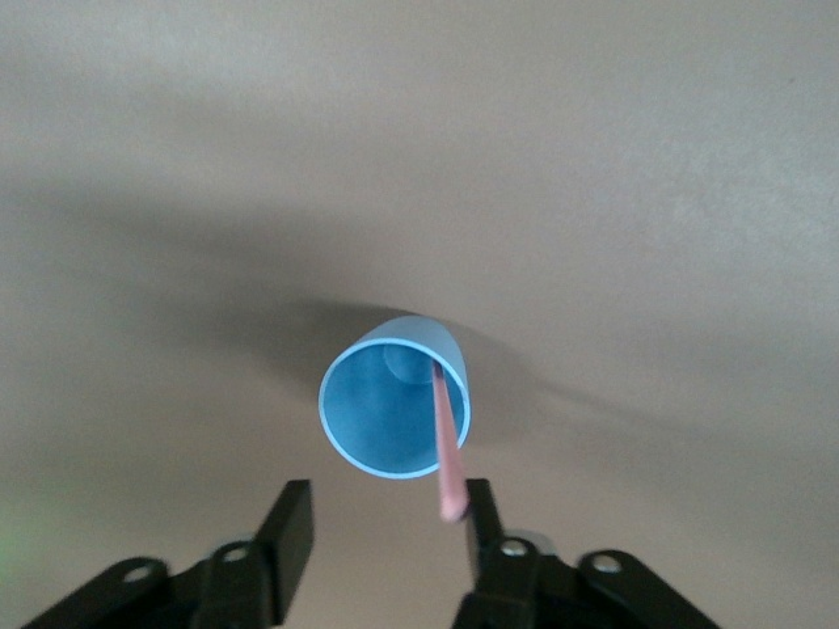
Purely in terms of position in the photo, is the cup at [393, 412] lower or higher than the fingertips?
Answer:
higher
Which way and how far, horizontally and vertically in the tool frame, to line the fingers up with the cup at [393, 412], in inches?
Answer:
left: 0.3 inches, down: 0.9 inches
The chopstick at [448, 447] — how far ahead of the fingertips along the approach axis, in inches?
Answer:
about 1.3 inches
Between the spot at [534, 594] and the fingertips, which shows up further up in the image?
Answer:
the fingertips
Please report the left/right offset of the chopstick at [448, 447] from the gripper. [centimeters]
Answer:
right: 2.1 centimeters
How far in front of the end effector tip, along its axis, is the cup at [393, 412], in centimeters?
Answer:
about 16.8 centimeters
